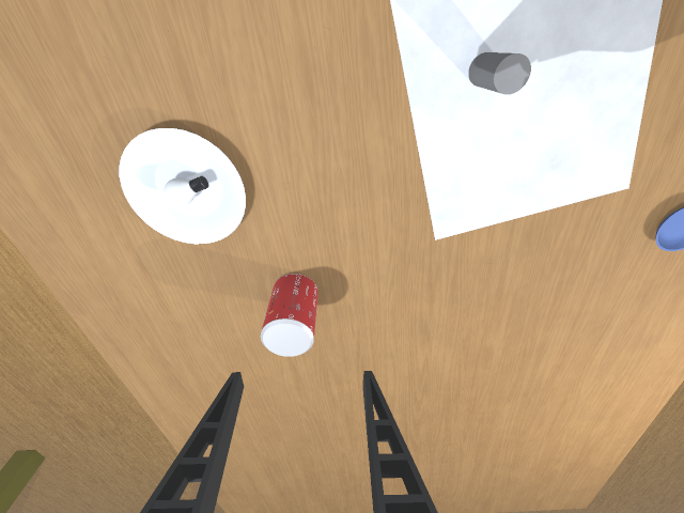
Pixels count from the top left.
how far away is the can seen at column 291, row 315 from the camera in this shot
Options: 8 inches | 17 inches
17 inches

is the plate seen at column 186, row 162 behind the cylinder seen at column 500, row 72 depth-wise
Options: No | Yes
Yes

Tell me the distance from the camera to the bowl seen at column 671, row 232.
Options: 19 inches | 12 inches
19 inches

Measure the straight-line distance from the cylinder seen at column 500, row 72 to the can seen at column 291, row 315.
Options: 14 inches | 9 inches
14 inches

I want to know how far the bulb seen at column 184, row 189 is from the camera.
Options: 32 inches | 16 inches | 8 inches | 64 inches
16 inches

